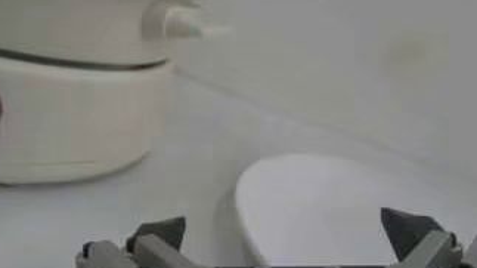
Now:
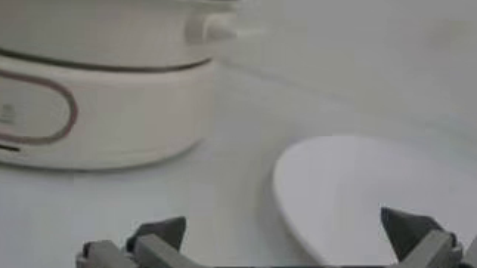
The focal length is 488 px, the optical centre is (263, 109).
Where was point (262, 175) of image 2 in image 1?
[218, 195]
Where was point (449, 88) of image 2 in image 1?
[408, 110]
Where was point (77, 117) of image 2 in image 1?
[0, 117]
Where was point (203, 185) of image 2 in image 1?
[151, 206]
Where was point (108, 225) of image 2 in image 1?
[33, 254]
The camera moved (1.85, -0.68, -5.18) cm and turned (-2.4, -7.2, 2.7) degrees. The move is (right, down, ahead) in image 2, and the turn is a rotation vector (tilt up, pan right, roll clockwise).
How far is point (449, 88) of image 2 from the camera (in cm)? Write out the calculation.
In image 1: (408, 110)
Lens distortion: small
With the camera's turn undone = (408, 110) rotated by (2.4, 7.2, -2.7) degrees = (477, 80)
Parallax in x = 477 − 449 = 28 px
Pixels from centre = 477 − 263 = 214 px
Depth = (focal length × move right − pixels from centre × move ahead) ÷ parallax = (488 × 1.85 − 214 × (-5.18)) ÷ 28 = (902.8 − (-1108.52)) ÷ 28 = 2011.32 ÷ 28 = 71.8 cm
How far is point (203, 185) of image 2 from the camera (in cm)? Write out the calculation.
In image 1: (151, 206)
Lens distortion: small
With the camera's turn undone = (151, 206) rotated by (2.4, 7.2, -2.7) degrees = (219, 187)
Parallax in x = 219 − 203 = 16 px
Pixels from centre = 219 − 263 = -44 px
Depth = (focal length × move right − pixels from centre × move ahead) ÷ parallax = (488 × 1.85 − (-44) × (-5.18)) ÷ 16 = (902.8 − 227.92) ÷ 16 = 674.88 ÷ 16 = 42.2 cm
